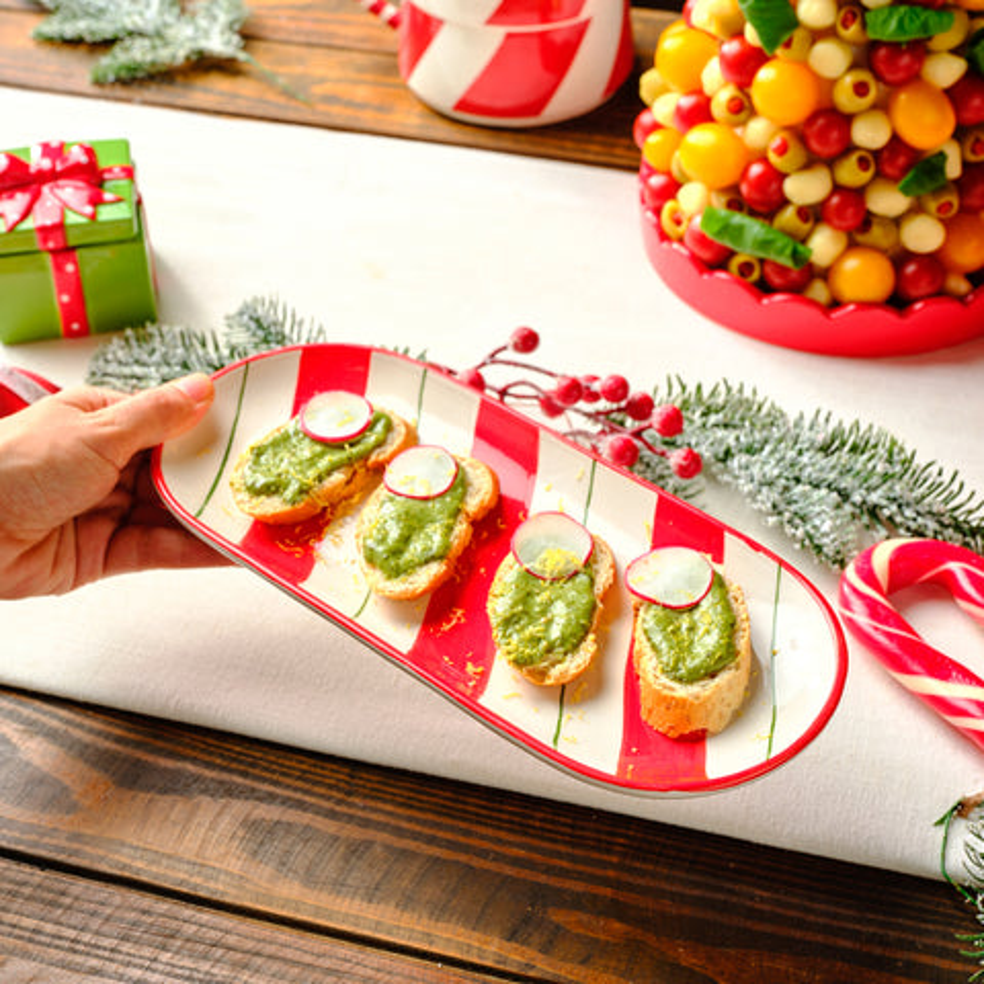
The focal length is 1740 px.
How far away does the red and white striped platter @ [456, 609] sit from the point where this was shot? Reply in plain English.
The depth is 77.0 cm.
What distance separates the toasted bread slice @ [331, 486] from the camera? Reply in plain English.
Its depth is about 79.2 cm.
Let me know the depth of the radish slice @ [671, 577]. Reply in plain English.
Looks like 75.2 cm.
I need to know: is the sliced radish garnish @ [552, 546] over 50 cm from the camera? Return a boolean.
True
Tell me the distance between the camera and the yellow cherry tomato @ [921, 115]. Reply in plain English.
Close to 82.4 cm.
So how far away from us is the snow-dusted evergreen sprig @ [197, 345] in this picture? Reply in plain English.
91.4 cm.
